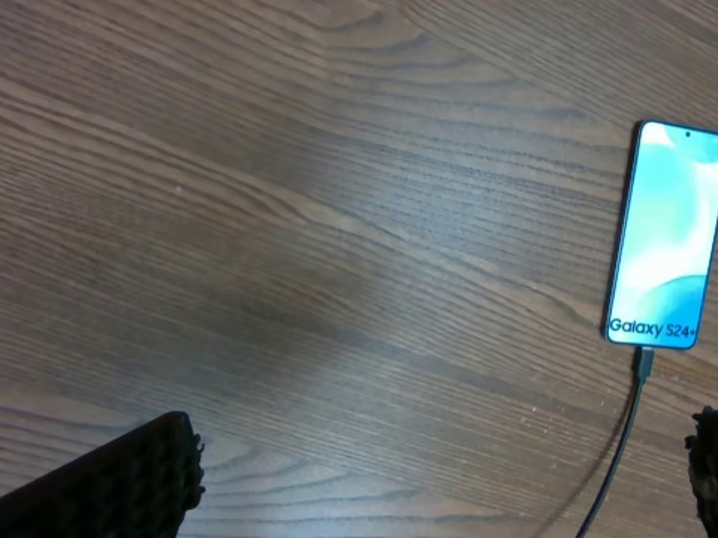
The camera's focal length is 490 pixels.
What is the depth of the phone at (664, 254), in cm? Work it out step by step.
True size ≈ 15.5 cm
Edges: (650, 345), (686, 127)
Size in the image = √((686 - 650)² + (345 - 127)²) = 221 px
Depth = focal length × true size / size in the image = 490 × 15.5 / 221 = 34.4 cm
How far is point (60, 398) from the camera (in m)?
0.284
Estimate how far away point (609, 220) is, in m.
0.341
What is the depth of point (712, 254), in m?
0.352
